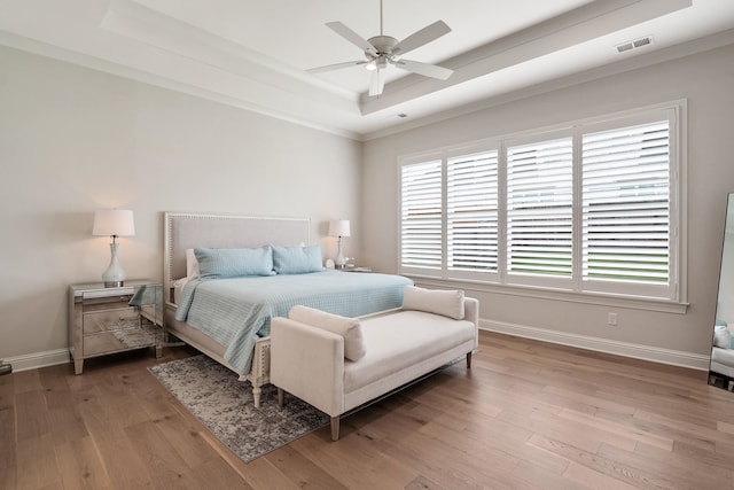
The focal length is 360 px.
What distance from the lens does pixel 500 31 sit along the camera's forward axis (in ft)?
11.5

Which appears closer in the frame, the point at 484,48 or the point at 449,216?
the point at 484,48

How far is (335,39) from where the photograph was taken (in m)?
3.64

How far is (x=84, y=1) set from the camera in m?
2.70

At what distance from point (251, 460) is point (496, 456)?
1.34 m

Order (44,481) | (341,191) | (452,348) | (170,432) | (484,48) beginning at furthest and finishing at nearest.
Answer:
(341,191)
(484,48)
(452,348)
(170,432)
(44,481)

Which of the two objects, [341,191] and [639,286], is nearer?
[639,286]

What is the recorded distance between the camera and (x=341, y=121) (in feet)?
17.8

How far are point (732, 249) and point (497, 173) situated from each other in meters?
2.28

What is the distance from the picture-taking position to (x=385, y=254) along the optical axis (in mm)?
5949

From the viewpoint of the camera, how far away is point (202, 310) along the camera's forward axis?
3.26 m

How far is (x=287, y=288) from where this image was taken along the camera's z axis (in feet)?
10.2

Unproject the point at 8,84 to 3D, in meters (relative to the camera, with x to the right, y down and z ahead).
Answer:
(-3.13, -1.40, 3.17)

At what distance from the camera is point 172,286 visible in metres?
4.07

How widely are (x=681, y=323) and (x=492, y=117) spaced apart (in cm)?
295

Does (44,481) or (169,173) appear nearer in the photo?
(44,481)

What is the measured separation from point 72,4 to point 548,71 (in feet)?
13.8

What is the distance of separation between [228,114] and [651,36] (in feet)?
14.5

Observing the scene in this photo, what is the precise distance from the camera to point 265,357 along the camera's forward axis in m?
2.60

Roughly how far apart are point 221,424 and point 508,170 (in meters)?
3.98

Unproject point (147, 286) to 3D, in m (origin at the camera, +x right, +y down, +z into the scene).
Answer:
(-2.14, 0.40, 3.54)

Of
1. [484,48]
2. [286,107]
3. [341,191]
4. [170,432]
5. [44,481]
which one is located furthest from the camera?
[341,191]

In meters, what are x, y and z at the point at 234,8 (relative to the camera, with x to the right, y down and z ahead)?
(-1.14, -2.04, 3.14)
